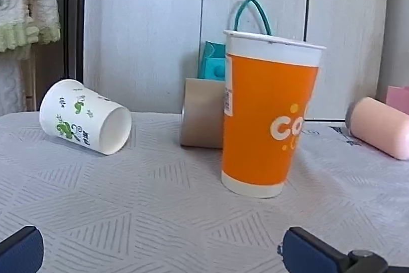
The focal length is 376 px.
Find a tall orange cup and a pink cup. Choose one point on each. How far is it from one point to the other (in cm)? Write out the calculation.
Tall orange cup: pixel (270, 114), depth ~ 29.1 cm
Pink cup: pixel (386, 129), depth ~ 43.4 cm
Gap across the image ~ 21.4 cm
Depth gap = 43.4 - 29.1 = 14.3 cm
Straight-line distance = sqrt(gap across the image**2 + depth gap**2) = sqrt(21.4**2 + 14.3**2) = 25.7 cm
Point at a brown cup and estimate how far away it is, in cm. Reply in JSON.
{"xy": [201, 121], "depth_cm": 39.4}
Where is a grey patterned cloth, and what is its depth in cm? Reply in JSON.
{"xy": [155, 215], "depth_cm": 28.6}
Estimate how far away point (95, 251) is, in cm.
23.7
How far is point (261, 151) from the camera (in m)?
0.305
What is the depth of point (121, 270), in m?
0.221
